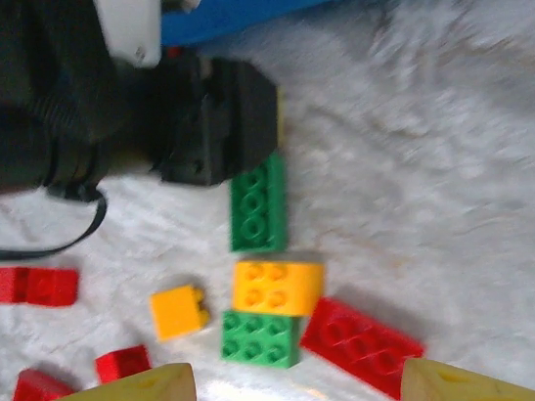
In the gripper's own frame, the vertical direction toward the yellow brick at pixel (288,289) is down.
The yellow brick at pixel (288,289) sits 5.5 inches from the gripper's fingertips.
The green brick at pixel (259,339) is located 5.8 inches from the end effector's fingertips.
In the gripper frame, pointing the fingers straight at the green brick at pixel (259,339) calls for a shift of 0.9 inches to the left and 3.4 inches down.
